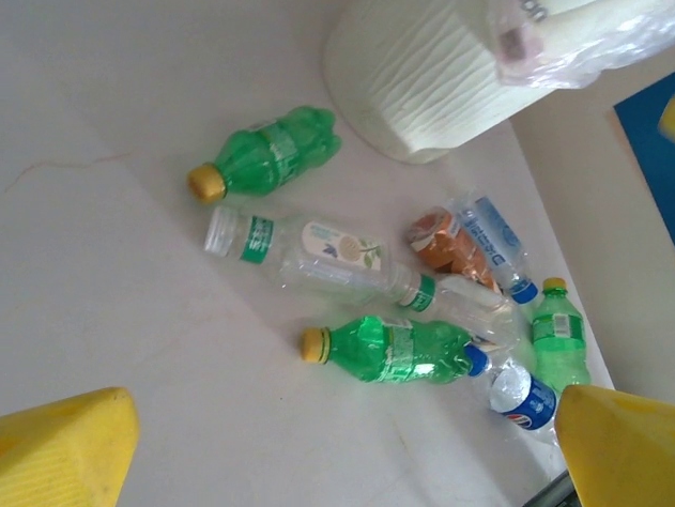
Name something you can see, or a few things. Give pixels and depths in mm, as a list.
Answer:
- crushed orange-brown bottle (445, 236): 448 mm
- bin (424, 80): 418 mm

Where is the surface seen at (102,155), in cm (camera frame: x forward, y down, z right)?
(34.0, -8.0, -19.2)

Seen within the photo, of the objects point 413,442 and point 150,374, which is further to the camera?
point 413,442

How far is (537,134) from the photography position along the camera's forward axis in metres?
0.784

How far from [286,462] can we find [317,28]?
0.500 m

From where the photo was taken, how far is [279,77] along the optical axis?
47.4cm

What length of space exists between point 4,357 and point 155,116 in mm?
226

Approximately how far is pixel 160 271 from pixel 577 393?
1.032 ft

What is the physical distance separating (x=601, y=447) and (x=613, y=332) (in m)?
0.759

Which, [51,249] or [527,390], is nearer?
[51,249]

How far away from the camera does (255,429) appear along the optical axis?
33.5cm

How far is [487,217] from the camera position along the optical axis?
50.8 cm

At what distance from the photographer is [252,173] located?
0.357 meters

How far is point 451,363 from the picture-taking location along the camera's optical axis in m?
0.395

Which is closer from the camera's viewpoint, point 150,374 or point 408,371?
point 150,374

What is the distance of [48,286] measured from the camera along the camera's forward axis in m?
0.292

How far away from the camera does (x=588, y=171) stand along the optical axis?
71.7 cm

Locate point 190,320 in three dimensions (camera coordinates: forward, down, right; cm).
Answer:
(33.6, 5.3, -11.7)
